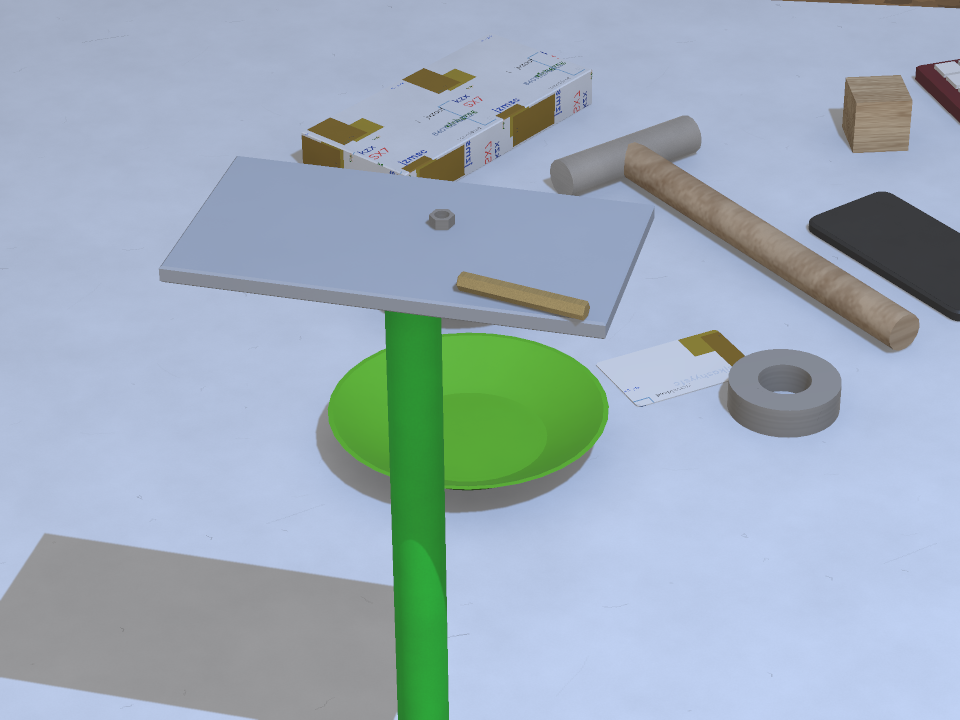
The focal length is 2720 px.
Measured in 3D, the distance from the box near x=453, y=113 to the hammer near x=730, y=222 is 0.23 m.
Measured in 3D, the distance from the nut near x=442, y=219 to pixel x=955, y=260 is 0.66 m.
Measured in 3D, the distance from pixel x=437, y=217 to pixel x=864, y=226 is 0.66 m.
Measured in 3D, the distance from pixel x=582, y=339 to pixel x=866, y=335 is 0.18 m.
Measured in 3D, the distance from pixel x=661, y=123 to pixel x=556, y=263 is 0.74 m.
In this image, the depth of the nut near x=442, y=219 is roughly 1.17 m.
Given pixel x=437, y=217 and the box near x=453, y=113, the farther one from the lens is the box near x=453, y=113.
